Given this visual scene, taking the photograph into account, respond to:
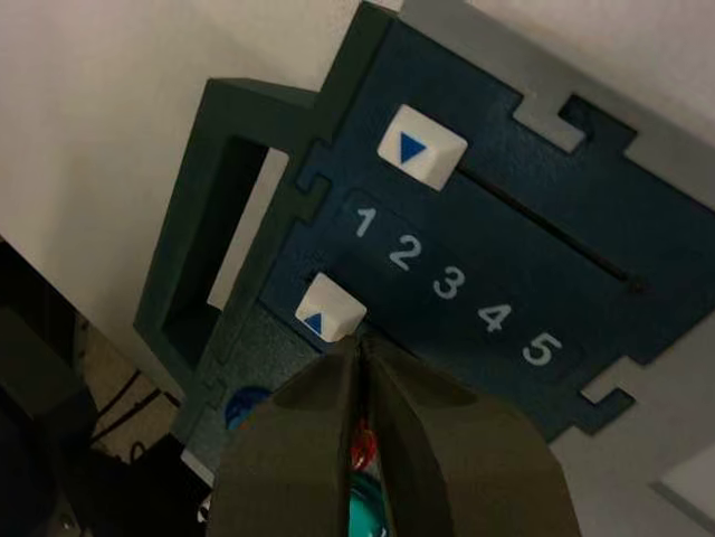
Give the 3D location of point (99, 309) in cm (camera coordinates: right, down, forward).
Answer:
(-19.9, 3.2, 35.7)

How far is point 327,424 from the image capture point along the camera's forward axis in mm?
83

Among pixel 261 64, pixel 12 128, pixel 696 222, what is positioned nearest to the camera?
pixel 696 222

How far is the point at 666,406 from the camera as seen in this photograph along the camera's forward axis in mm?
123

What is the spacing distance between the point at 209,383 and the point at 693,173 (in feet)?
0.57

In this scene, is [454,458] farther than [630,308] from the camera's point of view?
No

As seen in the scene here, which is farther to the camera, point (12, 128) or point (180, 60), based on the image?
point (12, 128)

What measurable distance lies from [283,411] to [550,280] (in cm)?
7.7

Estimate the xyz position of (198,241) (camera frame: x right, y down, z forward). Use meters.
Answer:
(-0.060, -0.010, 0.176)

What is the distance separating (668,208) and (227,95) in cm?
12.3

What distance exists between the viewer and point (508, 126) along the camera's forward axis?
0.380 feet

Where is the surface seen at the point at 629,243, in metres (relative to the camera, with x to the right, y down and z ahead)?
(0.063, -0.006, 0.114)

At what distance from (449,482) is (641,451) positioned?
8.8 cm

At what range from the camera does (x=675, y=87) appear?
171mm

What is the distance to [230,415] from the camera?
0.19m

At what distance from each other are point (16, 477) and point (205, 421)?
4.33 inches

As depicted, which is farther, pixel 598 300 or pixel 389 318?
pixel 389 318

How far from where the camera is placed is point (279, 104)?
0.458ft

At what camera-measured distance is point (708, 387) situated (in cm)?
11.8

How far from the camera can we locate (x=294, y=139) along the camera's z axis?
0.14 metres

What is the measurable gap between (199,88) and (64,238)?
0.18 meters

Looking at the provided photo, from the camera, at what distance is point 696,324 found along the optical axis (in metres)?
0.11

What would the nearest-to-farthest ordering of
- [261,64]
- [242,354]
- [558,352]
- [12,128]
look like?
[558,352] → [242,354] → [261,64] → [12,128]
